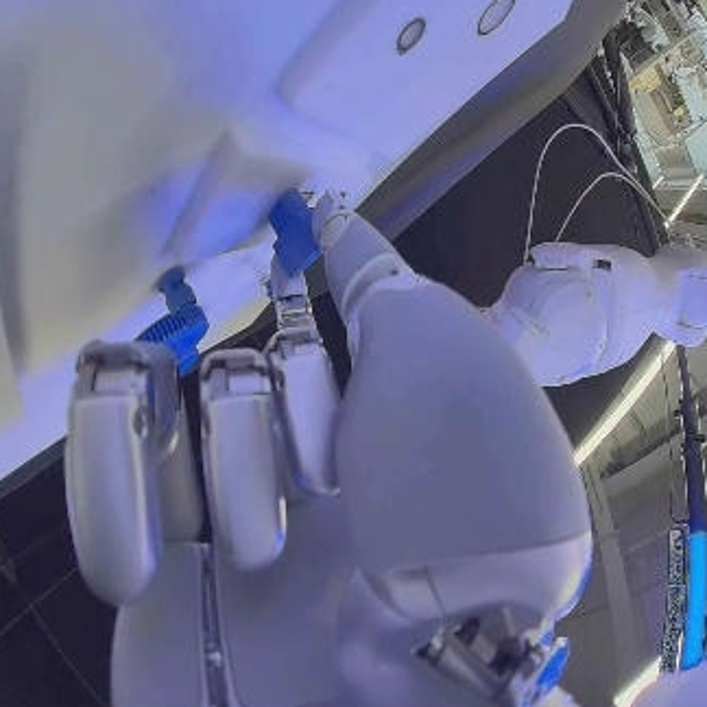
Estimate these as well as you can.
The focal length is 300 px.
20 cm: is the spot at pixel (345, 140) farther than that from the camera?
No
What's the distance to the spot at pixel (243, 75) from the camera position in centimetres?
~6.1 cm
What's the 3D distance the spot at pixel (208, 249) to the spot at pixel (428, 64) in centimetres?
~11.9 cm
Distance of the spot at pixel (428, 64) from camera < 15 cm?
Yes
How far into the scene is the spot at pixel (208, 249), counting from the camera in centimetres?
~12.0 cm
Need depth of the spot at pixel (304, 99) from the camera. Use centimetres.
~7.9 cm
